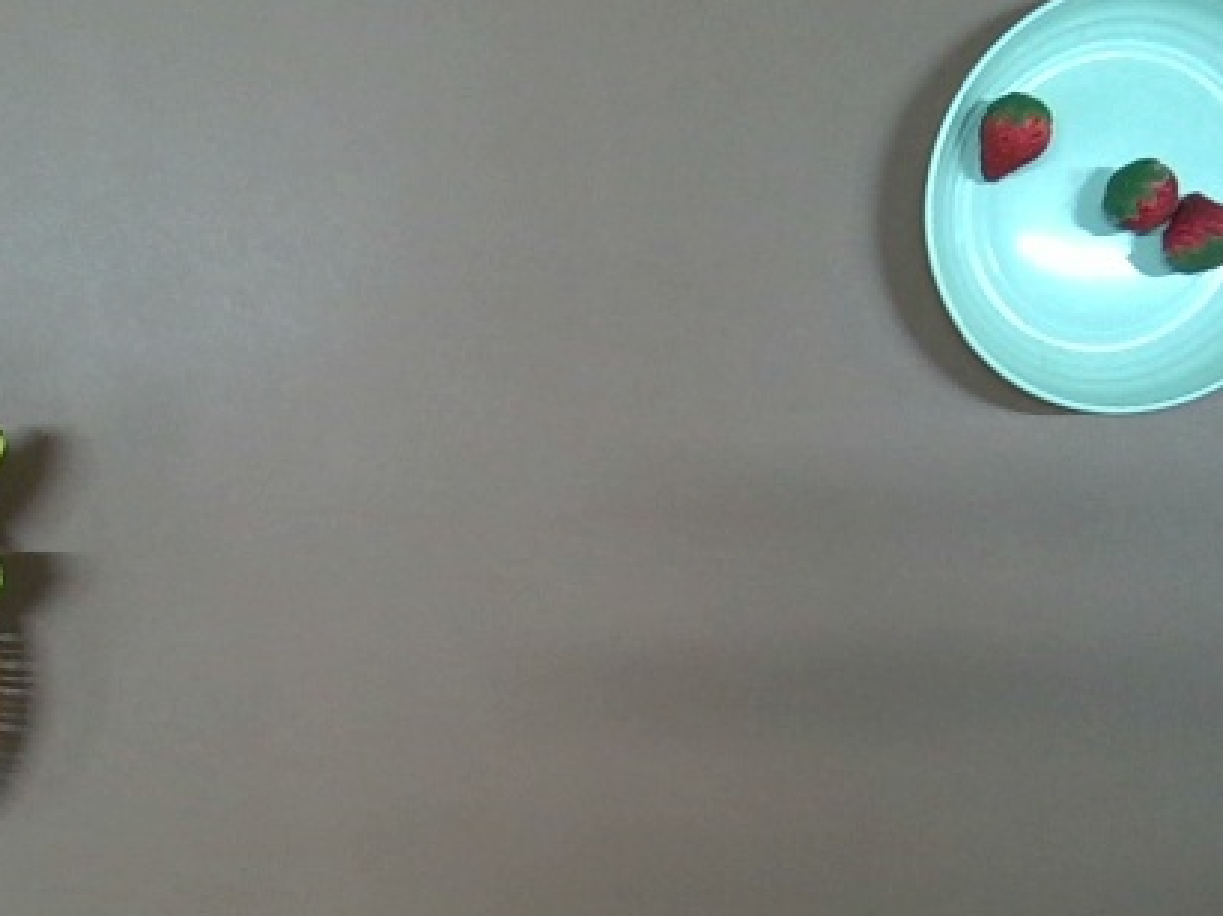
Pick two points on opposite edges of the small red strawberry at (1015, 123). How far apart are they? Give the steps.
Actual size ~ 3.3 cm
Edge pixels: (1015, 93), (1015, 168)
Apparent size = 168 - 93 = 75 px
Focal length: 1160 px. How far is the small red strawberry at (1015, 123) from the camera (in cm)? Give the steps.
Depth = focal length * actual size / apparent size = 1160 * 3.3 / 75 = 51.0 cm
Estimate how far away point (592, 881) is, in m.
0.622
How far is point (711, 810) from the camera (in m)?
0.614
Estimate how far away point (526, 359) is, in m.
0.574
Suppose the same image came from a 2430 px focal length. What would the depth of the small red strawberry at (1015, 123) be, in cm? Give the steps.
Depth = focal length * actual size / apparent size = 2430 * 3.3 / 75 = 106.9 cm
